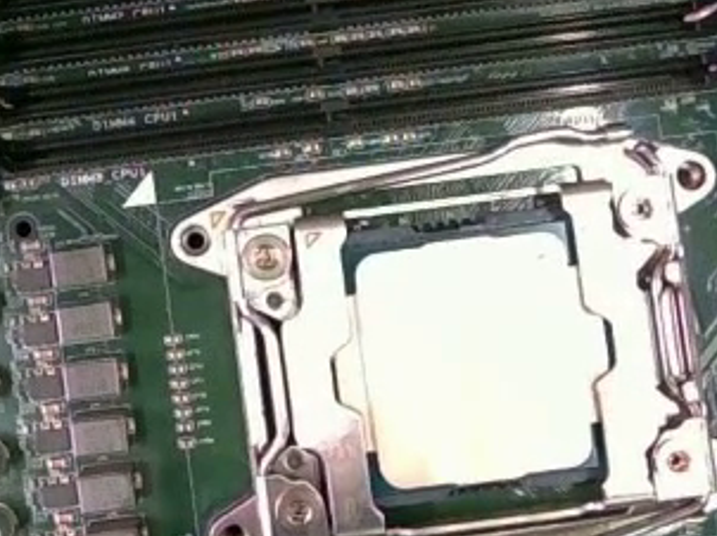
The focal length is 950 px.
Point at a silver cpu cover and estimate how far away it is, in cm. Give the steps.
Location: (509, 340)
Edges: (241, 387), (692, 320)
Apparent size = √((692 - 241)² + (387 - 320)²) = 456 px
True size ≈ 8.3 cm
Distance = focal length × true size / apparent size = 950 × 8.3 / 456 = 17.3 cm
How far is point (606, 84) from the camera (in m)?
0.176
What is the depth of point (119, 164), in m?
0.178
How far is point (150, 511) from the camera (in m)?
0.175
